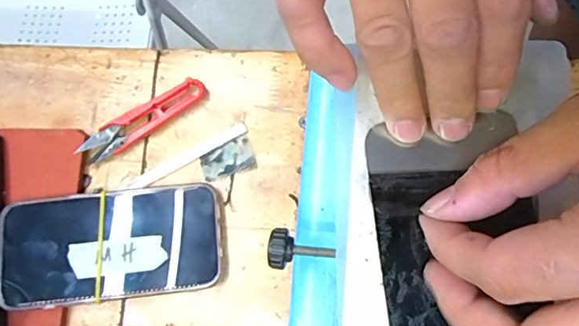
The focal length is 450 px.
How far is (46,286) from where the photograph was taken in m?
0.31

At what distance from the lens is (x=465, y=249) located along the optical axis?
0.15 meters

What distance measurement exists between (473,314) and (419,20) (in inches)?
4.08

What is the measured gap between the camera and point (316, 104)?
0.26 m

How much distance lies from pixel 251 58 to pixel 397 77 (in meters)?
0.21

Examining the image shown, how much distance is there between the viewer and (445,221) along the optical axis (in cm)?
16.7

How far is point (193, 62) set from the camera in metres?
0.36

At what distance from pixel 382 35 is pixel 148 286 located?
24.2cm

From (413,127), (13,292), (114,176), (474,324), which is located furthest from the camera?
(114,176)

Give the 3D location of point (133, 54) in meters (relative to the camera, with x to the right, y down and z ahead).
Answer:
(-0.124, -0.086, 0.367)

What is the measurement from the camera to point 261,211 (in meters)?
0.33

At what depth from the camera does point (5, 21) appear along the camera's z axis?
28.01 inches

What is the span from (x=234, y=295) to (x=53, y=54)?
23.7 centimetres

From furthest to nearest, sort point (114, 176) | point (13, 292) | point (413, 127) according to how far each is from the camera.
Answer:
1. point (114, 176)
2. point (13, 292)
3. point (413, 127)

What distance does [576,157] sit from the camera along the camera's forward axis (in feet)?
0.48

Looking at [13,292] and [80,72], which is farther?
[80,72]

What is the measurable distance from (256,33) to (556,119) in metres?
1.03

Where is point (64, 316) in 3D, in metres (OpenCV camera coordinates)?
(-0.153, 0.105, 0.317)

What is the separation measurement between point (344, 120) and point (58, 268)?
216mm

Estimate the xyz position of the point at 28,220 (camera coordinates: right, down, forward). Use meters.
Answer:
(-0.179, 0.039, 0.320)

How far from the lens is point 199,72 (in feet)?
1.17

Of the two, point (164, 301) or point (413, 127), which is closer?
point (413, 127)

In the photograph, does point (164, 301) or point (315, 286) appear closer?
point (315, 286)
